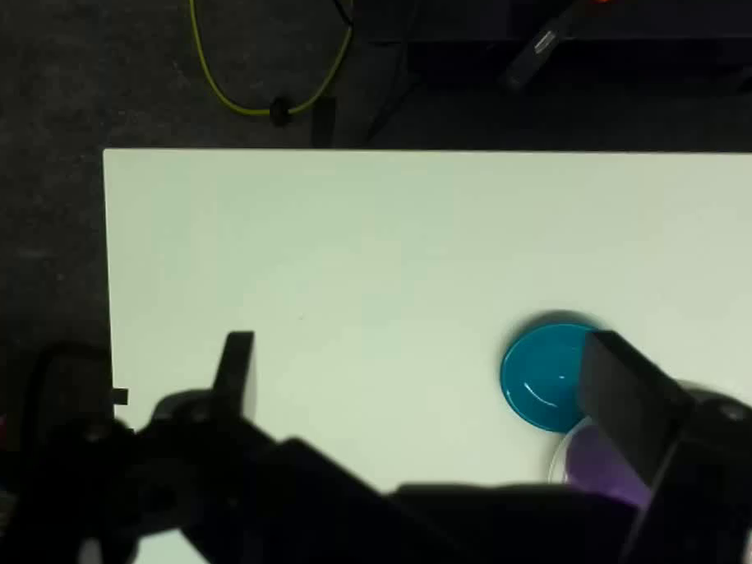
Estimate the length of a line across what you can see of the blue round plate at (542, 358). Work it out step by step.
Actual size ≈ 9.2 cm
Edges: (537, 427), (550, 324)
Apparent size = √((550 − 537)² + (427 − 324)²) = 104 px
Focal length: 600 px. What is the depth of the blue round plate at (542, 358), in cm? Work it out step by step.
Depth = focal length × actual size ÷ apparent size = 600 × 9.2 ÷ 104 = 53.1 cm
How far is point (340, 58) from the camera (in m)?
1.37
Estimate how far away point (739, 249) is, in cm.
46.0
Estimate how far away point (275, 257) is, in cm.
56.1
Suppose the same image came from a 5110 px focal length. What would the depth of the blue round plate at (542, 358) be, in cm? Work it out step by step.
Depth = focal length × actual size ÷ apparent size = 5110 × 9.2 ÷ 104 = 452.0 cm
